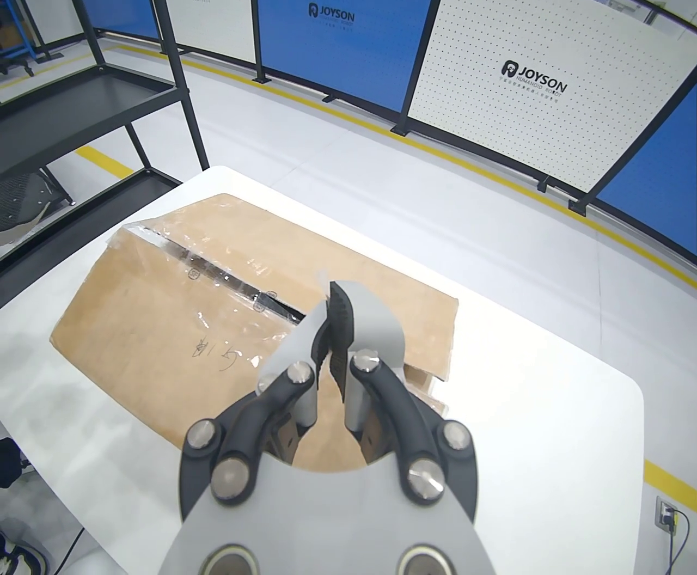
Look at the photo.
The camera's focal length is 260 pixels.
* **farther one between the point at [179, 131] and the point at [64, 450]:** point at [179, 131]
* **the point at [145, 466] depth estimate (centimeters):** 30
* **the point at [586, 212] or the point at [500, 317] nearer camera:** point at [500, 317]
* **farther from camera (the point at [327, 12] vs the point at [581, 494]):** point at [327, 12]
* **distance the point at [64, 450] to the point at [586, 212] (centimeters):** 277
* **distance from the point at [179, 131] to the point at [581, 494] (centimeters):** 230
